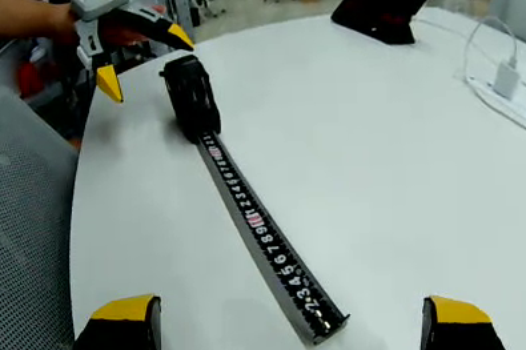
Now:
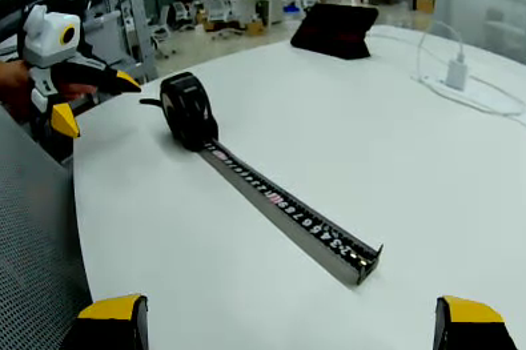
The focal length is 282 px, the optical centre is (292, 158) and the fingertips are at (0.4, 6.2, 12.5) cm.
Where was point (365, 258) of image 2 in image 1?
[329, 319]
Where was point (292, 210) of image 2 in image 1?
[268, 240]
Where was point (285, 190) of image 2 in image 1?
[268, 212]
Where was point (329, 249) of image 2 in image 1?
[293, 300]
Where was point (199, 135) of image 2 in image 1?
[198, 127]
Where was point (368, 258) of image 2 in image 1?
[333, 321]
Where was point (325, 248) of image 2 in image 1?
[289, 297]
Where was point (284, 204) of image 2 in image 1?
[262, 229]
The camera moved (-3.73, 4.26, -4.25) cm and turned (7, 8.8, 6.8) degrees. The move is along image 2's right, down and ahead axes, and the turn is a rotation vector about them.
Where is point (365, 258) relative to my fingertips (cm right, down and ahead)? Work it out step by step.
Same point in image 1: (329, 319)
Lens distortion: too large to triangulate
Estimated depth ≈ 17.9 cm
Right of the camera ≈ 4.9 cm
Down from the camera ≈ 6.8 cm
From the fingertips = (right, down, depth) - fingertips = (4.9, 6.8, 17.9) - (0.4, 6.2, 12.5) = (4.5, 0.6, 5.4) cm
Between the fingers? no
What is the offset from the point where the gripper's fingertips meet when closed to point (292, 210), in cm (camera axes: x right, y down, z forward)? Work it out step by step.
Same point in image 1: (268, 240)
Lens distortion: small
Corrected for the turn = (268, 240) rotated by (-7, -8.8, -6.8) degrees = (234, 287)
Parallax in y = 287 - 210 = 77 px
Pixels from centre = 287 - 158 = 129 px
Depth = (focal length · move down - pixels from centre · move ahead) / parallax = (282 · 4.26 - 129 · (-4.25)) / 77 = (1201.32 - (-548.25)) / 77 = 1749.57 / 77 = 22.7 cm
Right of the camera = (x - centre x) · depth / focal length = (292 - 292) · 22.7 / 282 = 0.0 cm
Down from the camera = (y - centre y) · depth / focal length = (210 - 158) · 22.7 / 282 = 4.2 cm
From the fingertips = (right, down, depth) - fingertips = (0.0, 4.2, 22.7) - (0.4, 6.2, 12.5) = (-0.4, -2.0, 10.2) cm
Between the fingers? no
